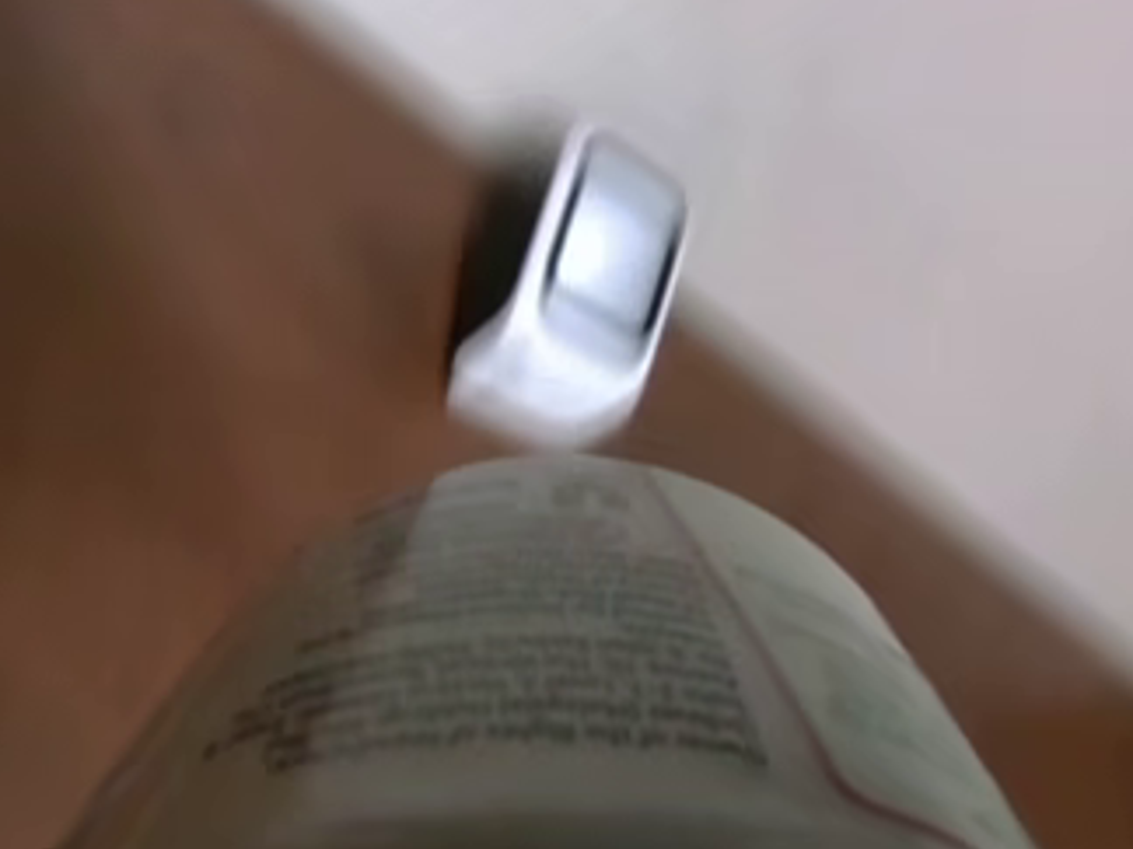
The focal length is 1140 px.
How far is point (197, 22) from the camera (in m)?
0.507
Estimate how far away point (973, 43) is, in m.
0.504
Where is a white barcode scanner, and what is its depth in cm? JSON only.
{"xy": [582, 214], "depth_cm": 52.5}
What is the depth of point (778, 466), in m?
0.716
